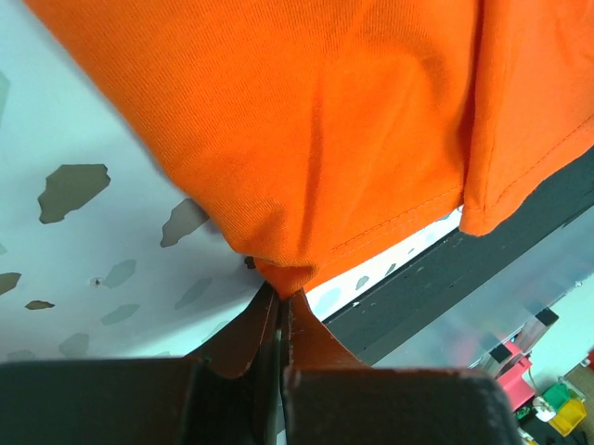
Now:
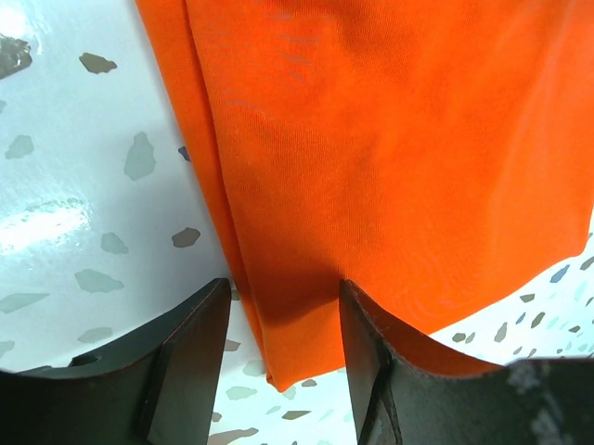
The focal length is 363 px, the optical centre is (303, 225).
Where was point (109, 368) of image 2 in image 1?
on the gripper
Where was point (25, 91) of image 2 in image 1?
out of view
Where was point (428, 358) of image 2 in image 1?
on the gripper
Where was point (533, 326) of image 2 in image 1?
out of view
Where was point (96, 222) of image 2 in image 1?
out of view
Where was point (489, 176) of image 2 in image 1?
out of view
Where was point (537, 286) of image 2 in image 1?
out of view
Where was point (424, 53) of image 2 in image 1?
out of view
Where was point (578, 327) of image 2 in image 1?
out of view
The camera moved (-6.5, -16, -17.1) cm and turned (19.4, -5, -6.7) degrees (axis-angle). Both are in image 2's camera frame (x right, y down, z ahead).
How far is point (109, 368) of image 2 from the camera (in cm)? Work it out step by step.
In image 1: it moves with the camera, so can't triangulate
Estimated depth ≈ 6.2 cm
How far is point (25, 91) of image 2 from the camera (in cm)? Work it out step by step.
In image 1: out of view, so can't triangulate
Estimated depth ≈ 9.8 cm
